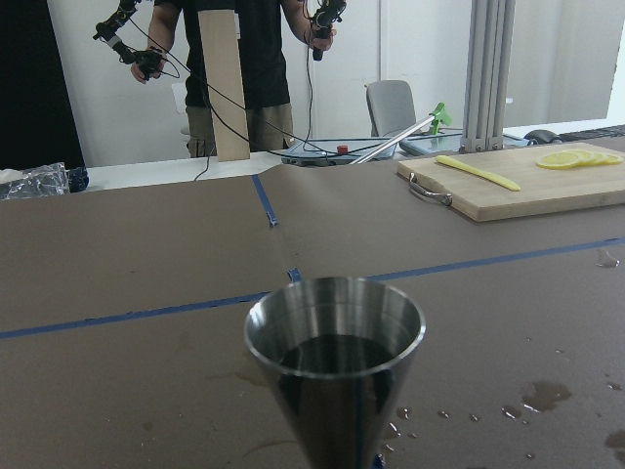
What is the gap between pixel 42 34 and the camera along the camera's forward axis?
2058mm

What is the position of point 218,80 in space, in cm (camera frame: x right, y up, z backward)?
(-25.6, 42.3, -122.9)

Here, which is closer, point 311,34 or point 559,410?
point 559,410

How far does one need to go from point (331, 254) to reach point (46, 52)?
7.349 feet

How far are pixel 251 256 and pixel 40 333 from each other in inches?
7.35

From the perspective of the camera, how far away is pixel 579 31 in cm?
231.2

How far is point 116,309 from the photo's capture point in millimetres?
367

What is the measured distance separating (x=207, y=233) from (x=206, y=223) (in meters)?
0.034

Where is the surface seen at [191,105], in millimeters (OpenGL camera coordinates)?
(-435, 475, -1634)

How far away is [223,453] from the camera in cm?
22.9

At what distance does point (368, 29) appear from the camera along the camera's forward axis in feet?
8.251

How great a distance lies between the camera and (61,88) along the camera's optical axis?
2152 millimetres

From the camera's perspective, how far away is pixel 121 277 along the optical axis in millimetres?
419

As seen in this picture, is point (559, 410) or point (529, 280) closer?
point (559, 410)

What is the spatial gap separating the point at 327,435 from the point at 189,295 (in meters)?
0.286

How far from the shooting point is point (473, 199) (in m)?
0.511

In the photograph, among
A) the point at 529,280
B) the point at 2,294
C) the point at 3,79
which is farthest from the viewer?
the point at 3,79

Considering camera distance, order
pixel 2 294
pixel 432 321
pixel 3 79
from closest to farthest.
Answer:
pixel 432 321
pixel 2 294
pixel 3 79

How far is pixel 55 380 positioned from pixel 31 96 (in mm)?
2283

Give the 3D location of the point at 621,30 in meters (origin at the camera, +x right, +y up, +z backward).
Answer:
(1.456, 0.974, -2.123)

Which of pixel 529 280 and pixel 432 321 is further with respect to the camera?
pixel 529 280

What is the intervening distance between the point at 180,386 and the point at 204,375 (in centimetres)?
1.6

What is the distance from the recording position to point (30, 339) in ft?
1.097
